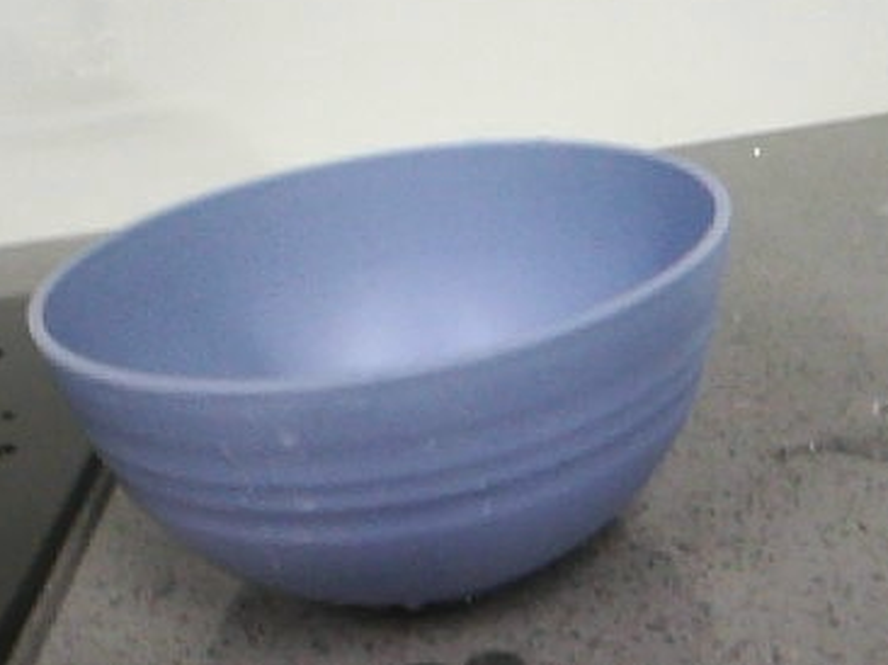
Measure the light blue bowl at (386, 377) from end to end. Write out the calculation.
True span: about 12.1 cm
Endpoints: (83, 425), (710, 335)
Span in the image = sqrt((710 - 83)^2 + (425 - 335)^2) = 633 px
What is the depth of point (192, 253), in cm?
30.6
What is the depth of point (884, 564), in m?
0.253
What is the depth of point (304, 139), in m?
0.567
